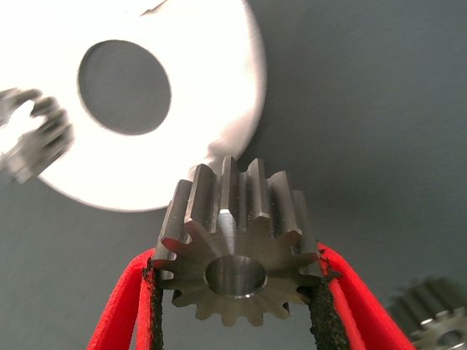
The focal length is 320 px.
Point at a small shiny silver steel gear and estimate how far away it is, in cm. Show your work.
Location: (237, 249)
Edge pixels: (154, 265), (309, 223)
Apparent size = sqrt((309 - 154)^2 + (265 - 223)^2) = 161 px
Physical size: about 4.0 cm
Distance = focal length * physical size / apparent size = 320 * 4.0 / 161 = 8.0 cm
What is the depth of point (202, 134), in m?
0.169
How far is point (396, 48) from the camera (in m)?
0.161
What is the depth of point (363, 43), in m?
0.160
